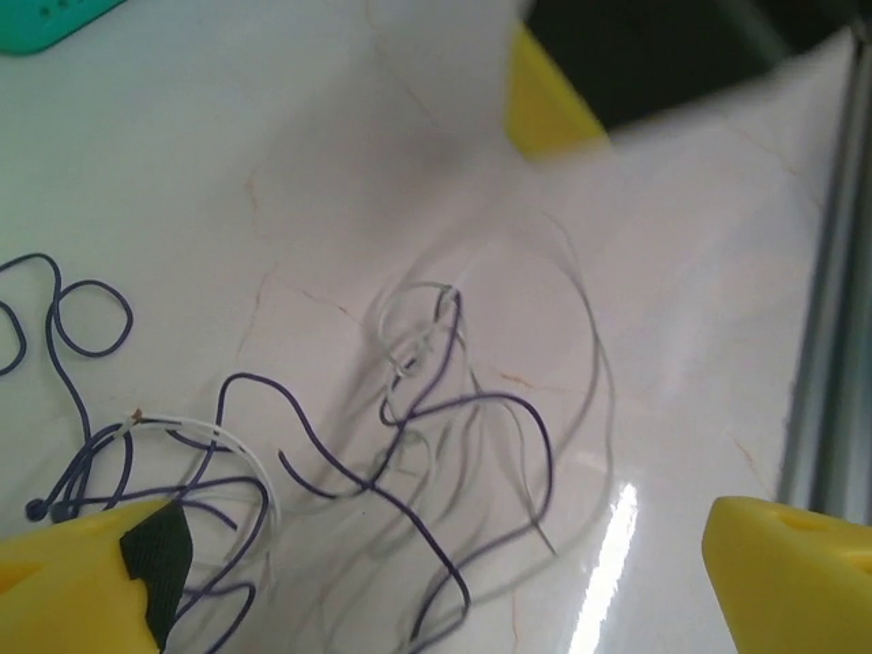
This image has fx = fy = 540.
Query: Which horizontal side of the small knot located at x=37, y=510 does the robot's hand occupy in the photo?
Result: Right.
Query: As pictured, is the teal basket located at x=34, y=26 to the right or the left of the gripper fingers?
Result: Left.
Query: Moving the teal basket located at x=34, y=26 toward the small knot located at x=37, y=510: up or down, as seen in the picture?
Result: Down.
